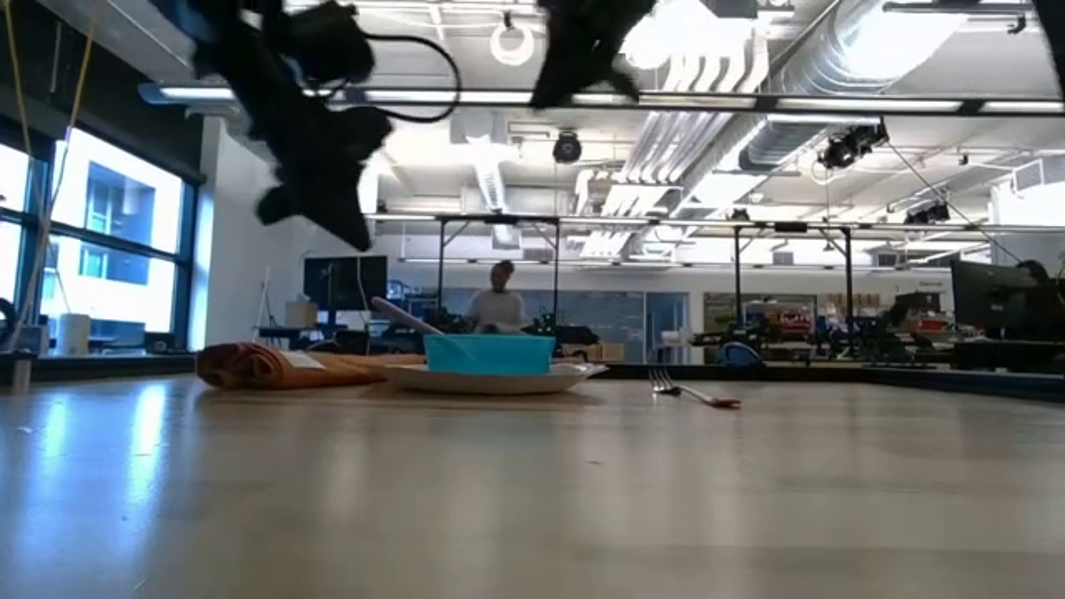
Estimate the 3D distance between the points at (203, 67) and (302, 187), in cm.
12.5
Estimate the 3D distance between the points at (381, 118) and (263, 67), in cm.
11.6
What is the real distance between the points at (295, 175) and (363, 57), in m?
0.133
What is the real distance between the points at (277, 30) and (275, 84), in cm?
7.1
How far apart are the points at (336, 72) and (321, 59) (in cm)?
2.0
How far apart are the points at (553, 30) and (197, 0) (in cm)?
30.1
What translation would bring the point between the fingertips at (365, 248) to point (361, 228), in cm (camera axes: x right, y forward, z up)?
0.0, -0.9, 1.8
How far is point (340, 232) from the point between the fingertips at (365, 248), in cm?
2.7
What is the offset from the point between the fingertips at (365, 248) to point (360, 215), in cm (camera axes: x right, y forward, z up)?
-0.2, -1.0, 3.1
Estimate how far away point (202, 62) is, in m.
0.465
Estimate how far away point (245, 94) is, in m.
0.474
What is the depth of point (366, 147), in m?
0.554
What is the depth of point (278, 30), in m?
0.509
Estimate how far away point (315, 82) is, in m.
0.527
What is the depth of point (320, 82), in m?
0.518
